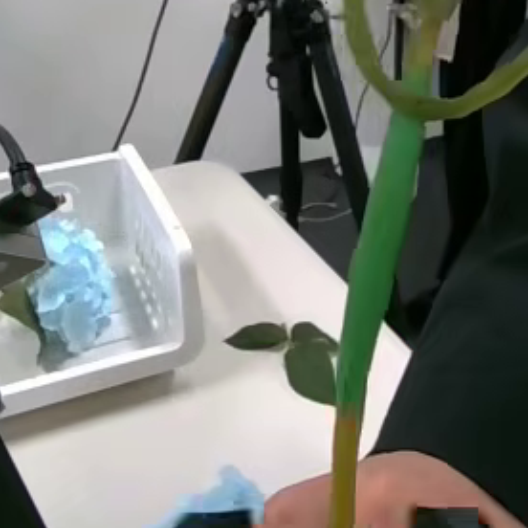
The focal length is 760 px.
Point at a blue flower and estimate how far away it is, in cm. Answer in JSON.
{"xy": [75, 295], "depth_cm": 67.9}
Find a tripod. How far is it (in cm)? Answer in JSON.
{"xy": [301, 48], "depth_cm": 112.1}
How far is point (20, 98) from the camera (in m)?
1.96
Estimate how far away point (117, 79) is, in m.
2.08
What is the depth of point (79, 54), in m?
1.99
